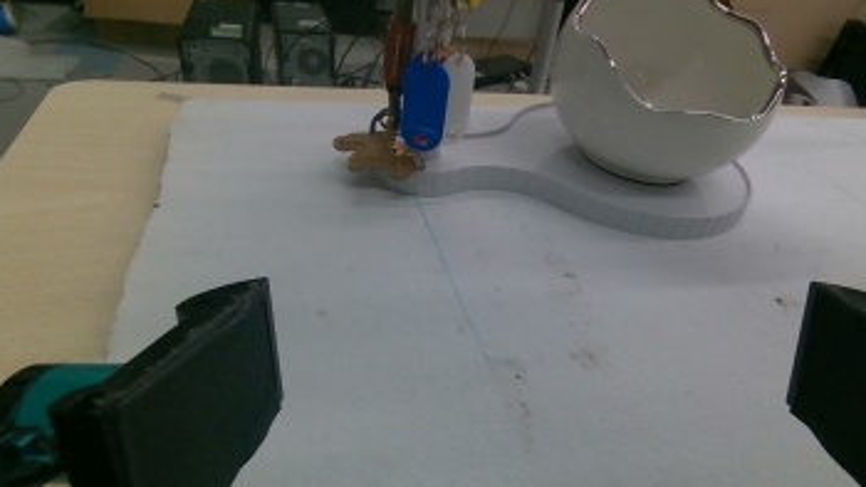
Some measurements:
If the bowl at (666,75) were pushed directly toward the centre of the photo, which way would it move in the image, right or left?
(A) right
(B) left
(B) left
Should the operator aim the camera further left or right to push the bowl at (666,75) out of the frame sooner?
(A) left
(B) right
(A) left
